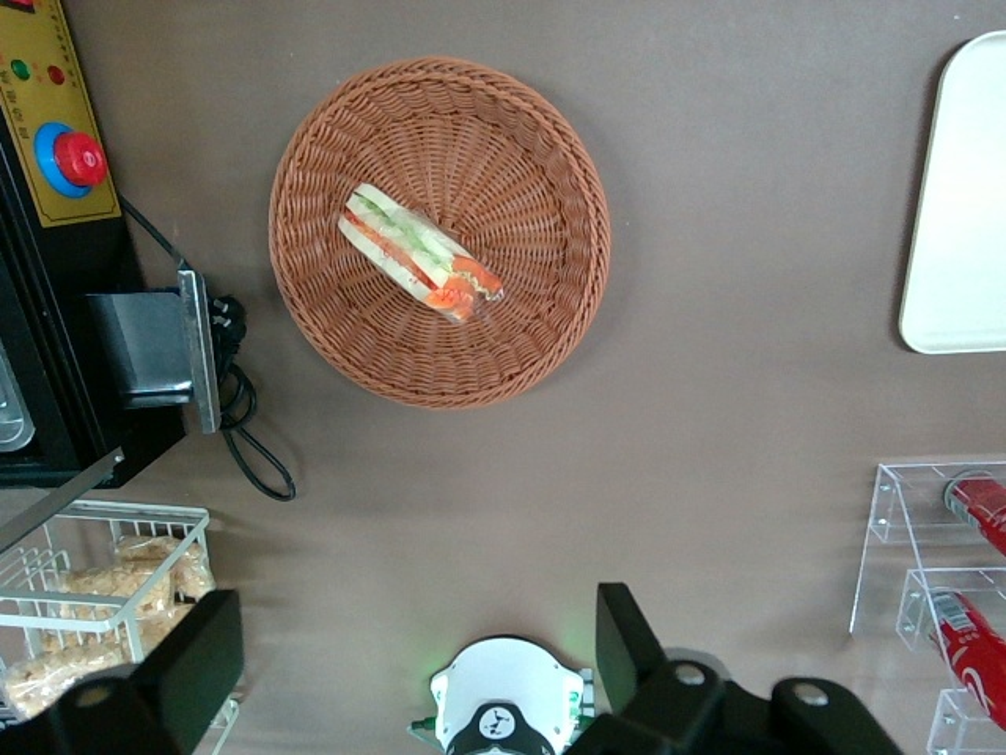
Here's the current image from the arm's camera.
Tell me the width of the round reddish-brown basket seen at (x=536, y=315) in the real world.
a. 8 inches
b. 11 inches
c. 17 inches
d. 26 inches
-> b
Tell me the width of the sandwich seen at (x=422, y=250) in the real world.
a. 1 inch
b. 2 inches
-> b
Tell me the distance from the camera to the cream tray seen at (x=964, y=203).
a. 21 inches
b. 45 inches
-> a
So how long's the sandwich seen at (x=422, y=250)?
a. 6 inches
b. 10 inches
-> a
